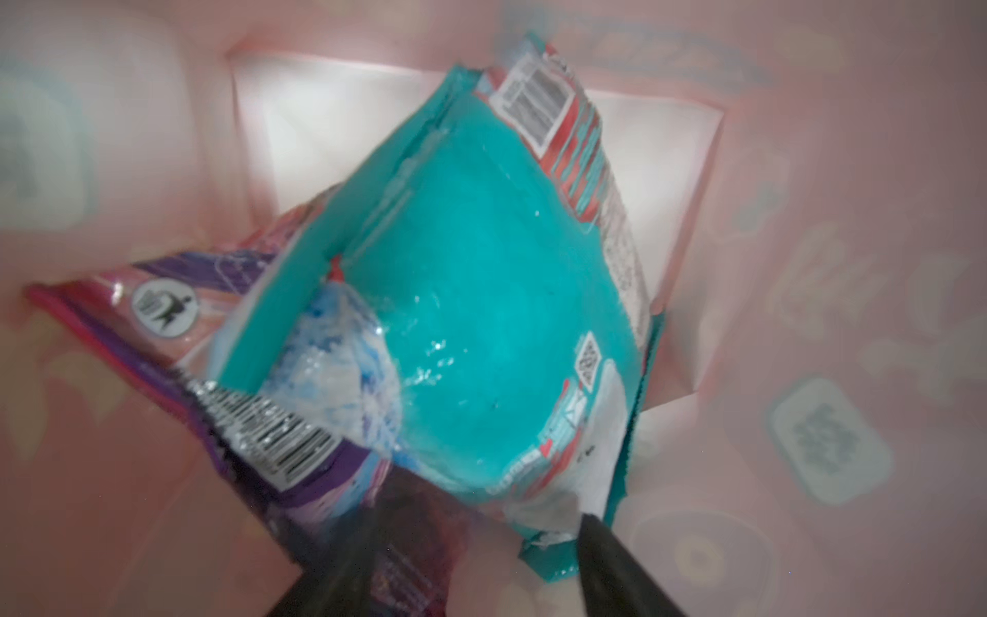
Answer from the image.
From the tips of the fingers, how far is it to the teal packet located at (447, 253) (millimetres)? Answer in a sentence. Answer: Right now, the teal packet located at (447, 253) is 69 mm from the gripper tips.
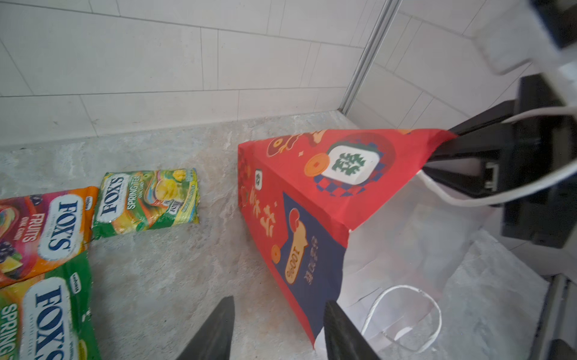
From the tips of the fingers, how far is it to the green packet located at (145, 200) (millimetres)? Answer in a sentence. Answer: Right now, the green packet located at (145, 200) is 290 mm from the gripper tips.
